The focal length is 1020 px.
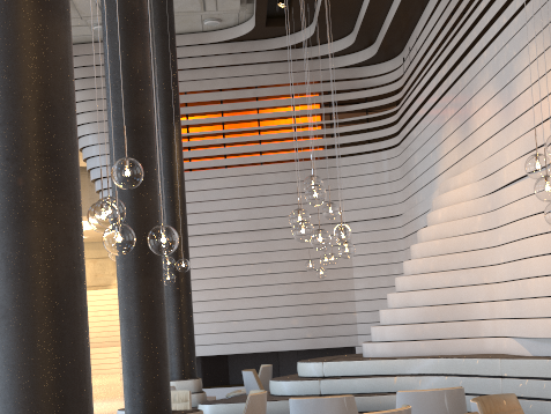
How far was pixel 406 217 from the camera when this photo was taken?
15155 mm

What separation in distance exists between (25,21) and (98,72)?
1334 cm

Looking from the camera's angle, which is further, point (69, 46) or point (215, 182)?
point (215, 182)

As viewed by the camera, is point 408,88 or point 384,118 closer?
point 408,88

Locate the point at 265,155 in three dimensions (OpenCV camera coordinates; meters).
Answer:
(-0.16, -0.82, 16.57)

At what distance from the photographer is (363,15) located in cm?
1451

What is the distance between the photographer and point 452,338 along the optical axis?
1054cm

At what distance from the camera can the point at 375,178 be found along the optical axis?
52.6 feet

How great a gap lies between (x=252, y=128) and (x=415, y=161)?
3407 mm

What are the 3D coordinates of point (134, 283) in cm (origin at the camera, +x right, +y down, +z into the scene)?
(-112, 62, 814)

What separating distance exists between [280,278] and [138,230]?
27.5ft

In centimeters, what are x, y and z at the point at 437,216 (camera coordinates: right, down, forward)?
(183, 11, 1142)

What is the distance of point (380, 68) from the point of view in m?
16.5

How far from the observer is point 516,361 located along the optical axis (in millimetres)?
8998

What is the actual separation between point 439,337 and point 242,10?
7097mm

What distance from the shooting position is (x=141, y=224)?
26.9ft

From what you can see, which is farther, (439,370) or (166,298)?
(166,298)

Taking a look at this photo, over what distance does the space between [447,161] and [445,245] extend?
61.0 inches

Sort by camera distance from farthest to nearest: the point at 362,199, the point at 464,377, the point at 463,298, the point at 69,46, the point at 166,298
the point at 362,199, the point at 166,298, the point at 463,298, the point at 464,377, the point at 69,46

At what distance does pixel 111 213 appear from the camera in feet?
17.3

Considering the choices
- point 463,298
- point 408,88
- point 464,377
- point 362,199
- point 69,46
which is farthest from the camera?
point 362,199

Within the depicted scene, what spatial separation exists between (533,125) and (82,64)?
1002 centimetres

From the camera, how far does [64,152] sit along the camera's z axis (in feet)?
12.7
